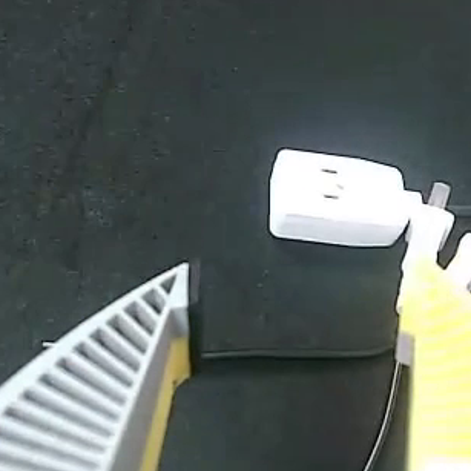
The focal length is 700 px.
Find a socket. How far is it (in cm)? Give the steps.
Position in the image: (336, 201)
Opposite edges: (270, 192), (413, 209)
Size in the image = sqrt((413 - 270)^2 + (209 - 192)^2) = 144 px
Physical size ≈ 5.3 cm
Distance from the camera = focal length * physical size / size in the image = 700 * 5.3 / 144 = 25.8 cm
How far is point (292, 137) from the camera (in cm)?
29.1
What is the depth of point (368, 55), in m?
0.327
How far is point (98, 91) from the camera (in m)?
0.293
